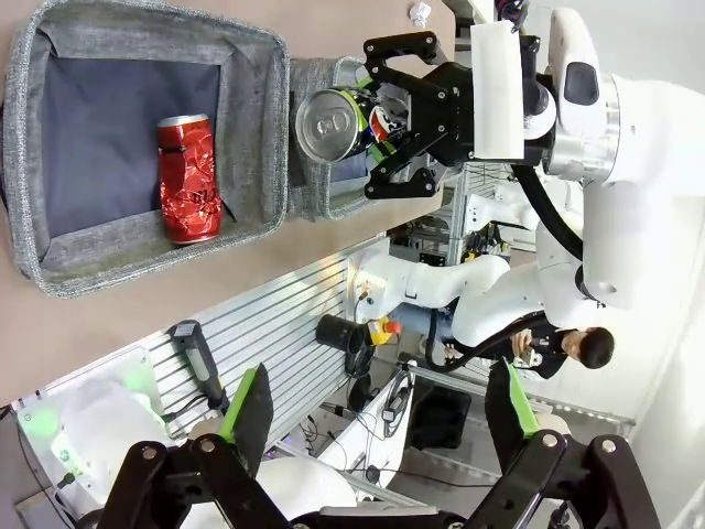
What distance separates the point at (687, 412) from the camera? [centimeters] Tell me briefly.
The point at (687, 412) is at a depth of 208.8 centimeters.
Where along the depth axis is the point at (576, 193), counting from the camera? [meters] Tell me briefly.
Looking through the camera, the point at (576, 193) is about 1.757 meters away.
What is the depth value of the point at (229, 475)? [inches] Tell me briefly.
From where the picture was taken, the point at (229, 475) is about 3.4 inches away.
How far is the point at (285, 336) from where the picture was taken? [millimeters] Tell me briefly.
In camera coordinates, the point at (285, 336) has a depth of 885 millimeters.
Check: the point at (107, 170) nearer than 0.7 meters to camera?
yes
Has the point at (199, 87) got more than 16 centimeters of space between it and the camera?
yes
